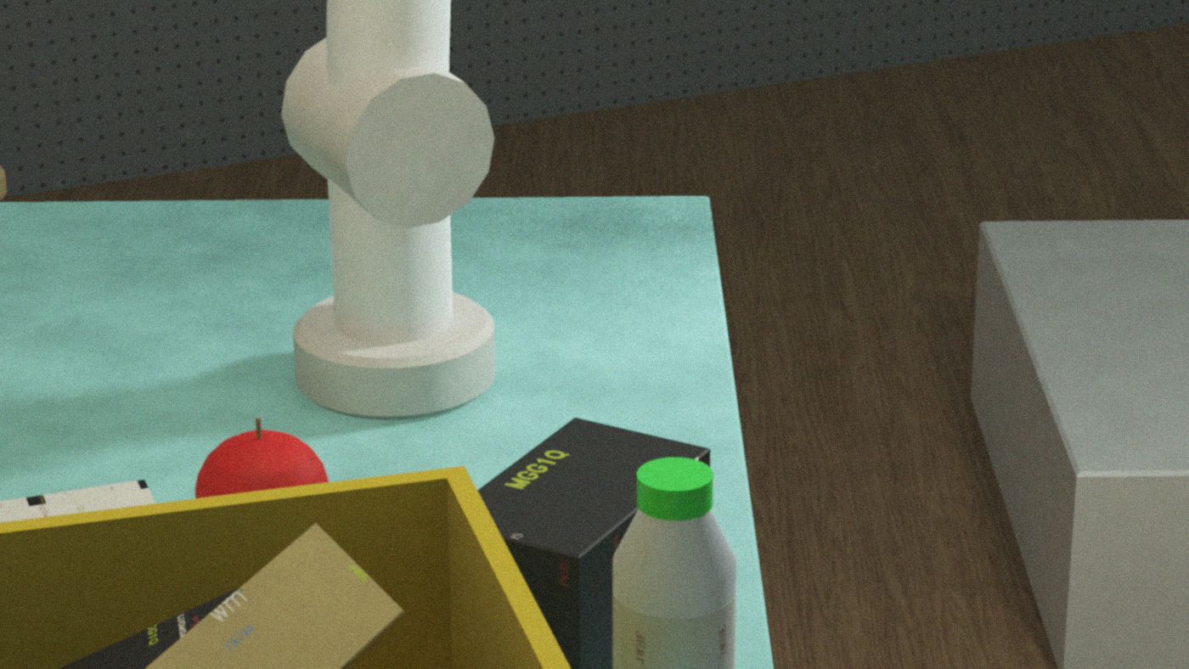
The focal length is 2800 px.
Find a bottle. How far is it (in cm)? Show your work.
Pixel: (674, 575)
Edge pixels: (612, 563), (735, 563)
Size in the image = 735 - 612 = 123 px
Actual size ≈ 4.9 cm
Distance from the camera = focal length · actual size / size in the image = 2800 · 4.9 / 123 = 111.5 cm
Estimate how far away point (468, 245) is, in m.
1.671
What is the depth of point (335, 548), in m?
1.032
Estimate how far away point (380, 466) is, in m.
1.395
